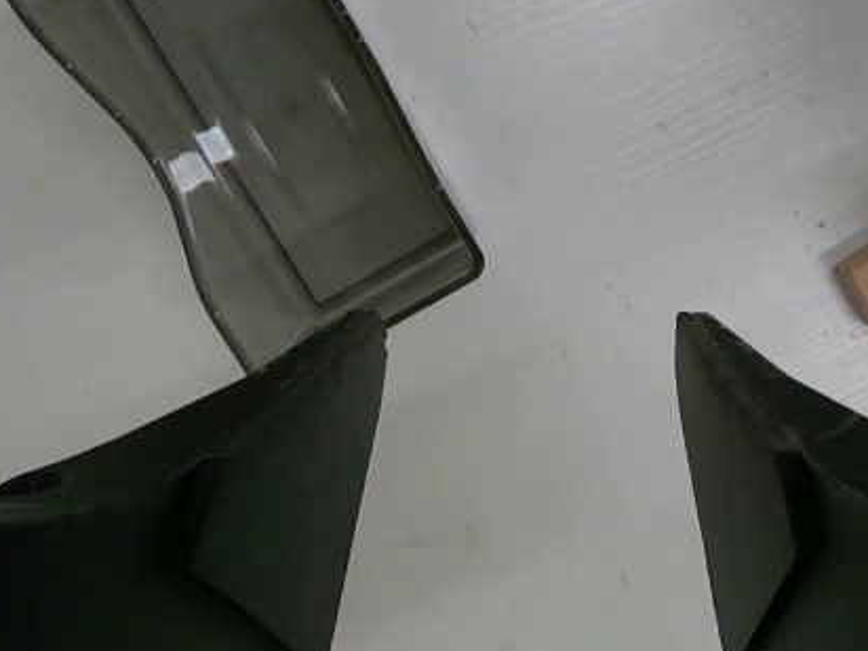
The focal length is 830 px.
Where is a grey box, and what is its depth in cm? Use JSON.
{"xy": [213, 102], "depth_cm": 29.7}
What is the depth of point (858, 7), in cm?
30.9
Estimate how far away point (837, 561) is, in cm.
6.3
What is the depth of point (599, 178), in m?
0.311
